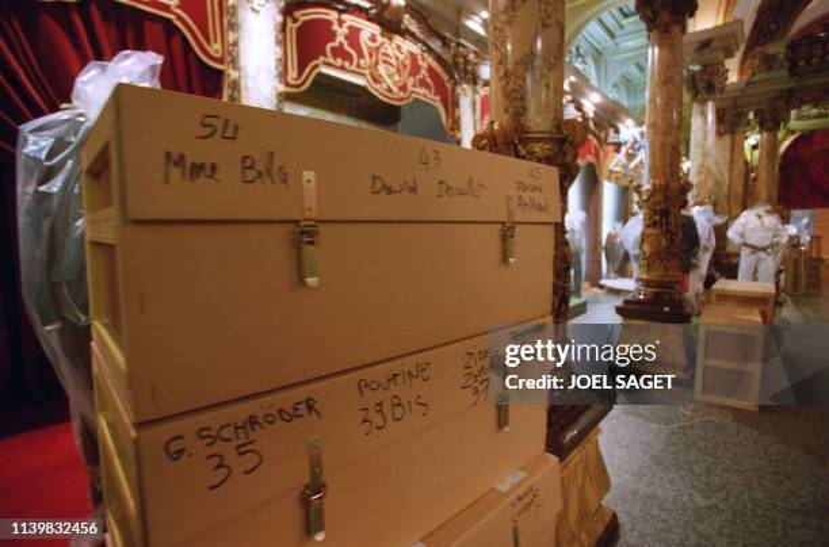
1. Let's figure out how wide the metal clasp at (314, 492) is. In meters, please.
0.039 meters
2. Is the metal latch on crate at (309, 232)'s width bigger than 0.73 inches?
yes
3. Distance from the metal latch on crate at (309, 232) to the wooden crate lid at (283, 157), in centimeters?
12.1 centimeters
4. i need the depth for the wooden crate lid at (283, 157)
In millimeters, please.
758 millimeters
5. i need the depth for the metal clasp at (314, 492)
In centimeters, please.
82.0 centimeters
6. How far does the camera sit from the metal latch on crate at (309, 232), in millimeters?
783 millimeters
